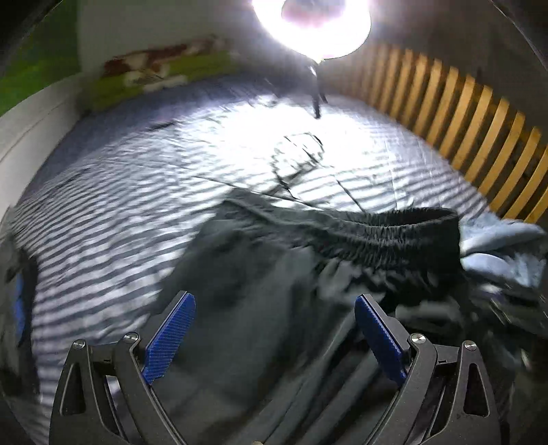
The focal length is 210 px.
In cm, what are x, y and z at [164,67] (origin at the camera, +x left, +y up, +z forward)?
(57.9, 87.2, 73.6)

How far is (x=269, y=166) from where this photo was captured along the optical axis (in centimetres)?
33.4

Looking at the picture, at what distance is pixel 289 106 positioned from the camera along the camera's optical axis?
0.519 m

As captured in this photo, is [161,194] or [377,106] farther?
[377,106]

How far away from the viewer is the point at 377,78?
1.821 ft

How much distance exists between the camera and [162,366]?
6.4 centimetres

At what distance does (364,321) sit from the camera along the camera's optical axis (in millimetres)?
91

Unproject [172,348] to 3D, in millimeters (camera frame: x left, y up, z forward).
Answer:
(45, -52, 75)

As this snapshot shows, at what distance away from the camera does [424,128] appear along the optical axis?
0.487m

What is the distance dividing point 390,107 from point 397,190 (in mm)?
513

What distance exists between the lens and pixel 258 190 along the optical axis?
298mm

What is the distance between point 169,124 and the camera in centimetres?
46.6

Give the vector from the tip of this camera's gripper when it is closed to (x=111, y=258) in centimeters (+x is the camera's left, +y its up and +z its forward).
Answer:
(22.3, -0.1, 9.3)

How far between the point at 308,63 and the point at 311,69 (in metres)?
0.023

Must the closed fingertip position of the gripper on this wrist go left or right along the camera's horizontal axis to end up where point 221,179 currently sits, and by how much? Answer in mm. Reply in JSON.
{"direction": "left", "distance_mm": 81}

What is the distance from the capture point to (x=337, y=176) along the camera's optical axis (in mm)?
323

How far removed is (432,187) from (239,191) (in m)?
0.372

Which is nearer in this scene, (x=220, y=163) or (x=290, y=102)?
(x=220, y=163)

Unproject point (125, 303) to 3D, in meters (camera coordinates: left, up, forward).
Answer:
(0.173, -0.082, 0.191)

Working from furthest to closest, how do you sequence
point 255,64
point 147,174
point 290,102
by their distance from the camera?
point 255,64, point 290,102, point 147,174

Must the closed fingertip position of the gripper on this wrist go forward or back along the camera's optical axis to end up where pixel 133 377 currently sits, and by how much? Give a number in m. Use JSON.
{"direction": "back", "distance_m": 0.088}

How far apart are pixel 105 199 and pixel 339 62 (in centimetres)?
98.7

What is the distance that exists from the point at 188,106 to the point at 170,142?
10.28 inches

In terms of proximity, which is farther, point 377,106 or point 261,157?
point 377,106

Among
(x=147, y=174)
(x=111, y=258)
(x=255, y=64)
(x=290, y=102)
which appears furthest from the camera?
(x=255, y=64)

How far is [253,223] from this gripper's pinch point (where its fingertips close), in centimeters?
13.5

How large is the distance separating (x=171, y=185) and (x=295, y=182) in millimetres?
198
